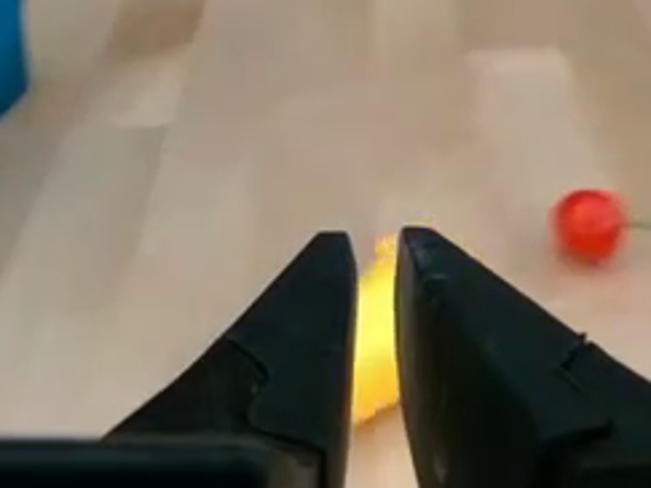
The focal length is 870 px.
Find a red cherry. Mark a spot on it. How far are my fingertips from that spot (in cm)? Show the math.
Where the fingertips would meet: at (377, 275), depth ≈ 11.0 cm
Red cherry: at (590, 218), depth ≈ 30.3 cm
Forward = object depth - fingertip depth = 30.3 - 11.0 = 19.3 cm
Right of the fingertips ≈ 9.2 cm
Down from the fingertips ≈ 1.4 cm
Total distance = sqrt(forward^2 + right^2 + down^2) = sqrt(19.3^2 + 9.2^2 + 1.4^2) = 21.4 cm
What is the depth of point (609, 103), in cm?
39.1
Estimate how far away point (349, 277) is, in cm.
9.1
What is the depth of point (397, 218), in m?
0.339
